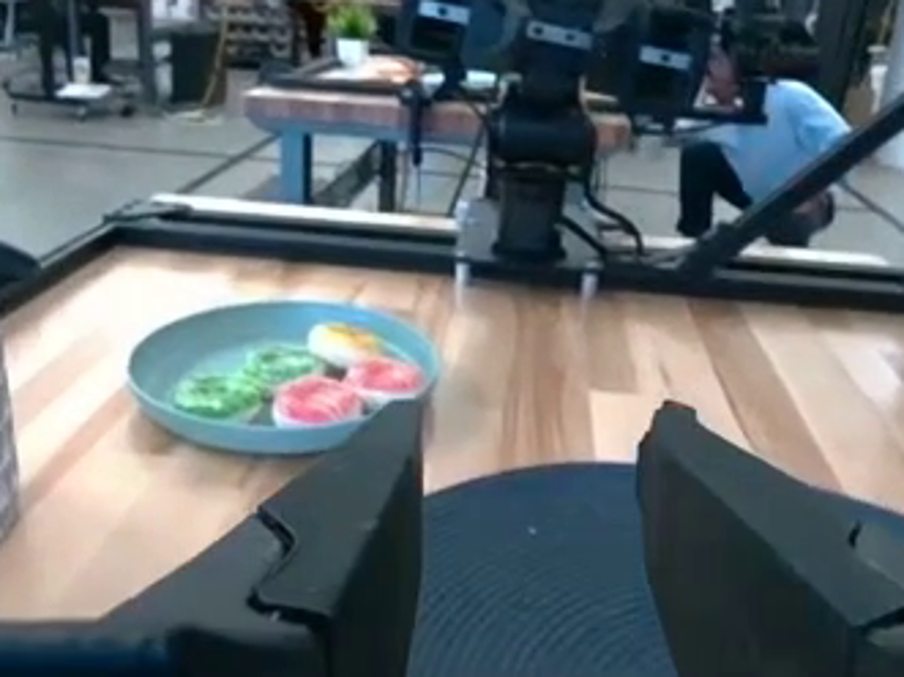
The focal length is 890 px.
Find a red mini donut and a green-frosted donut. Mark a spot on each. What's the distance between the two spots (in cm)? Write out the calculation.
Red mini donut: pixel (315, 399), depth ~ 49.7 cm
Green-frosted donut: pixel (214, 397), depth ~ 48.7 cm
Offset across the image ~ 5.4 cm
Depth offset = 49.7 - 48.7 = 1.0 cm
Total distance = sqrt(offset across the image**2 + depth offset**2) = sqrt(5.4**2 + 1.0**2) = 5.5 cm
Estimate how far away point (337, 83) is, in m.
2.054
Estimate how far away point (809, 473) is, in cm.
48.9
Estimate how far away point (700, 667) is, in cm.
8.6
